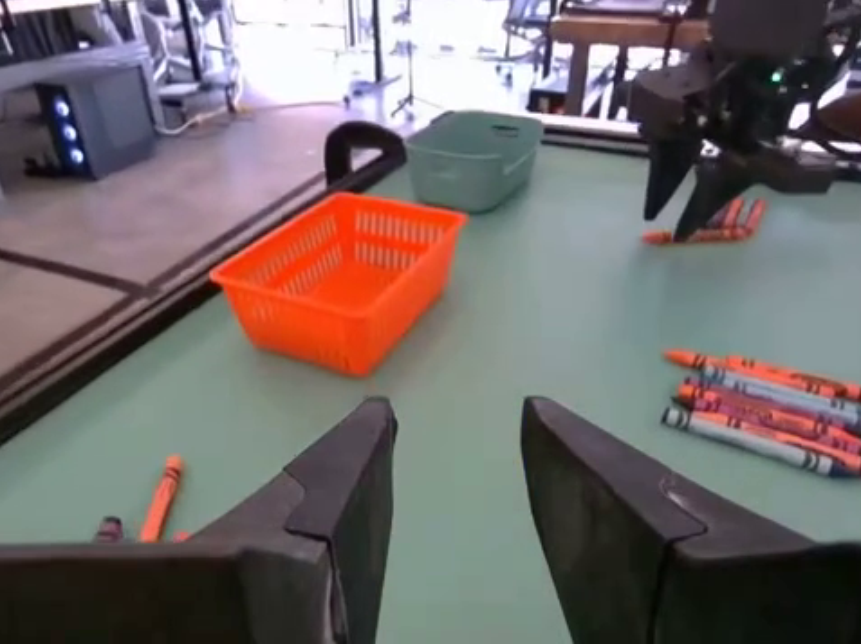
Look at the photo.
**Question:** How much must you move, and which ways, to put your fingers on the orange-red crayon at (170, 480), in inches?
**Answer:** To get to the orange-red crayon at (170, 480): 5.0 inches left, 4.7 inches down and 6.0 inches forward.

